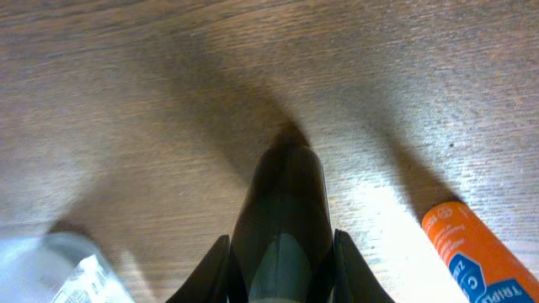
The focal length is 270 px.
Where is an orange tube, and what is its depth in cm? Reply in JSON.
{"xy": [467, 252], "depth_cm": 12.9}
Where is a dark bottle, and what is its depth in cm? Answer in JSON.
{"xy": [282, 227], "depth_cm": 7.9}
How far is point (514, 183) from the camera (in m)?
0.147
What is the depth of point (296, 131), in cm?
13.8
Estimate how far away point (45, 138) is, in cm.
14.4
